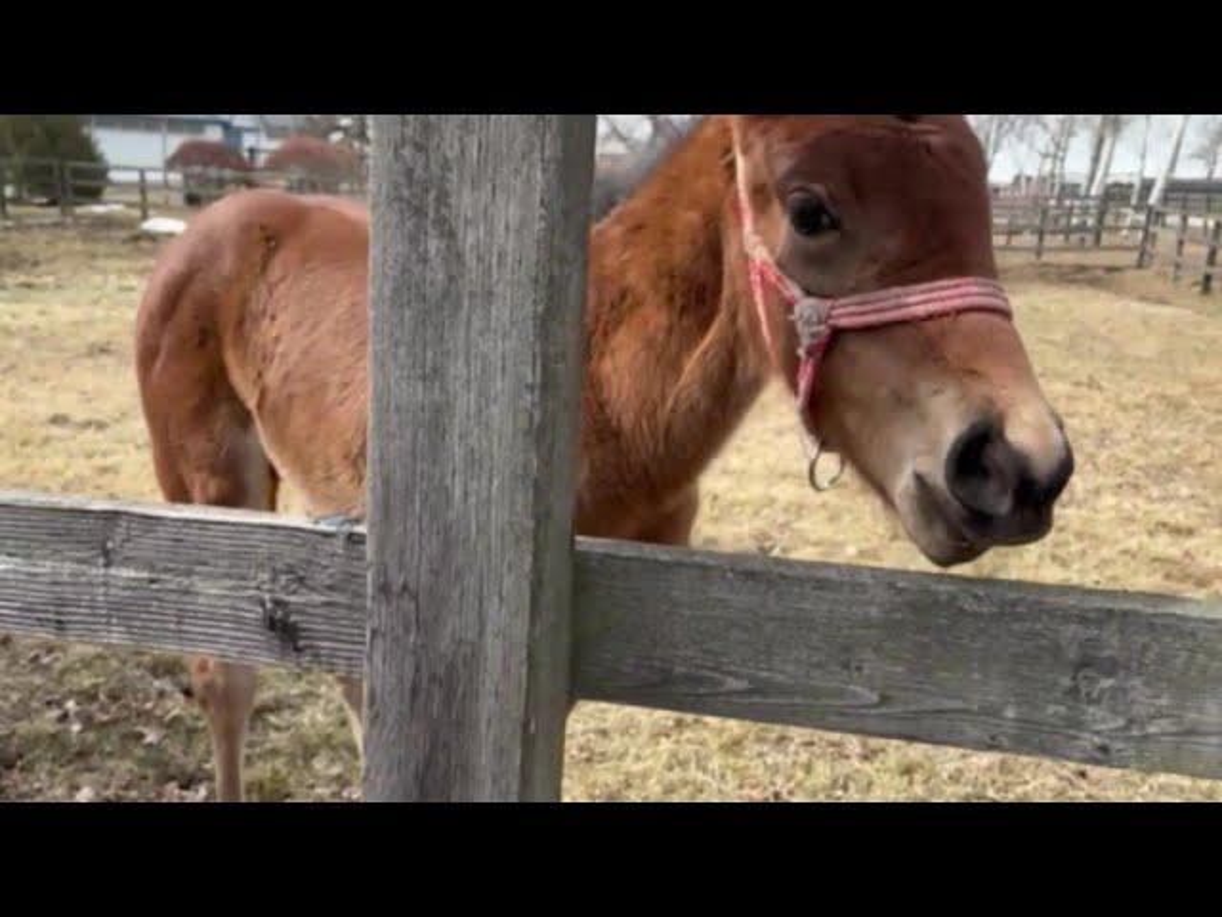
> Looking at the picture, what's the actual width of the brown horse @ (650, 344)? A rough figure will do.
Approximately 0.3m
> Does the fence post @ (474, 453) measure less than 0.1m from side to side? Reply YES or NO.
NO
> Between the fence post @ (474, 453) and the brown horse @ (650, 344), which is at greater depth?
The brown horse
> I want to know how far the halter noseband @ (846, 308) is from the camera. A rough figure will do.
Approximately 1.4m
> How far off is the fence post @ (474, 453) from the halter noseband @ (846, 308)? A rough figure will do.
Approximately 0.4m
